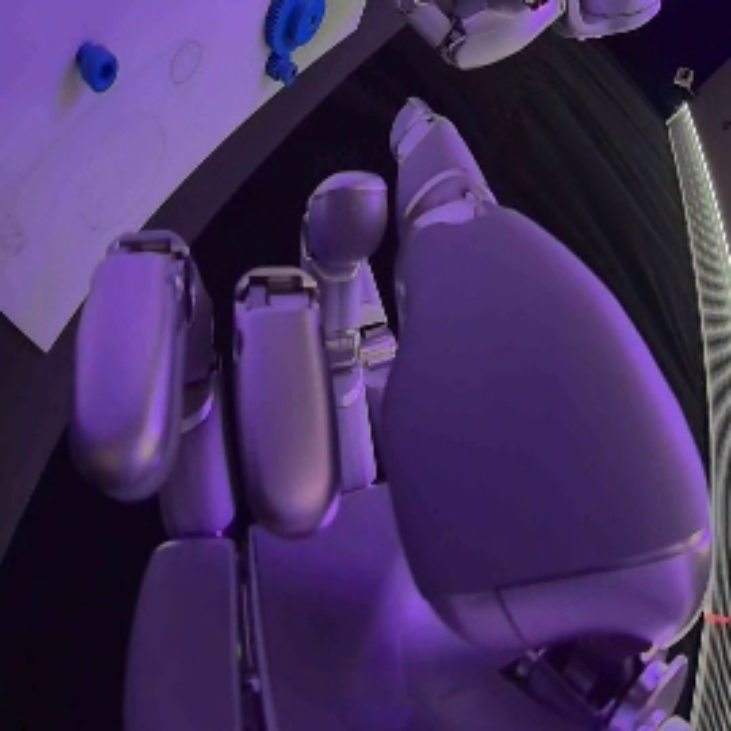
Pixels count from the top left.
What is the depth value of the lit strip at (718, 402)? Give it in m. 1.3 m
Tell me whether the point at (661, 272) is closer to the camera than the point at (664, 106). Reply YES or NO. YES
What distance is there between the lit strip at (718, 402) and the point at (661, 272)? Give it in m. 0.6 m
How far from the camera would you say the point at (656, 98) is? Give it in m. 2.0 m
When you look at this photo, can you tell me which of the two, the point at (212, 9) or the point at (716, 320), is positioned farther away from the camera that took it? the point at (716, 320)
What distance separates the point at (561, 69) from the camera? Give it in m. 1.3 m
